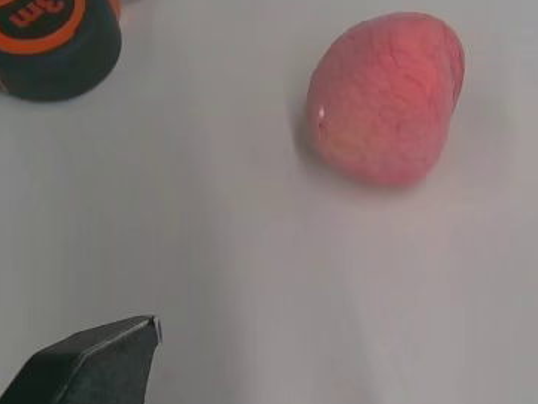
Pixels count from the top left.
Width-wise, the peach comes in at 5.3 cm.
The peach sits 20.1 cm from the camera.
